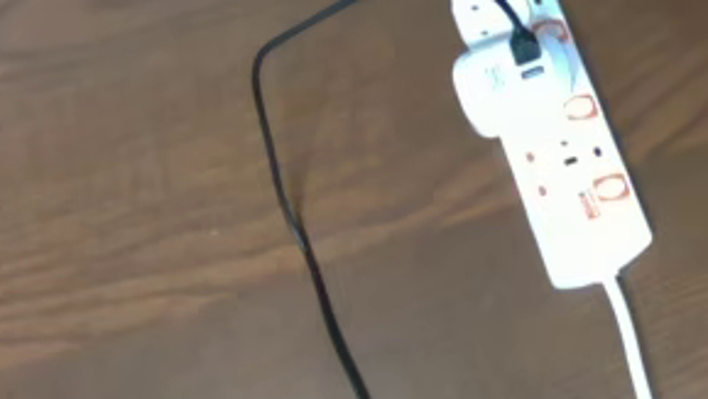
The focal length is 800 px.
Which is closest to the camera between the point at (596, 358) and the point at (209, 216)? point at (596, 358)
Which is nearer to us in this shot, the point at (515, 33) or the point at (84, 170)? point at (515, 33)
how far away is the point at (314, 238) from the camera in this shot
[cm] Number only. 52.7
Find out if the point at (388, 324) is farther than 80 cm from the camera No
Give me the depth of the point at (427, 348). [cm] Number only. 49.1
